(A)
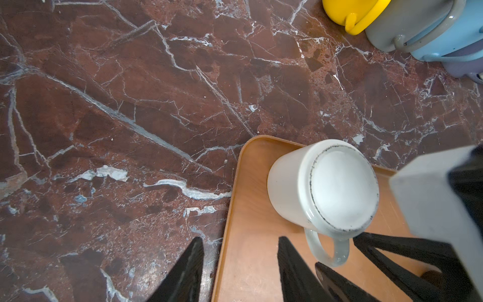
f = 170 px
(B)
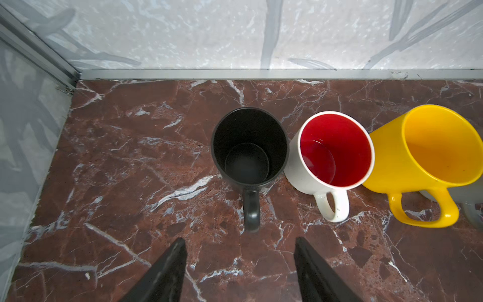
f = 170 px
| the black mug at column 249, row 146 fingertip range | 0.18 m |
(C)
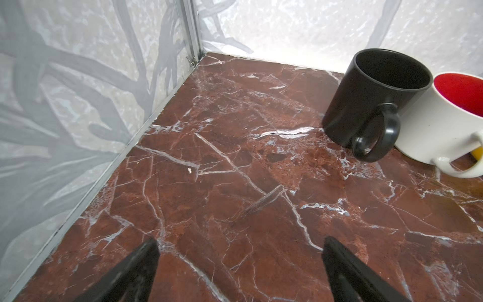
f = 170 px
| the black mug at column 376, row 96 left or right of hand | right |
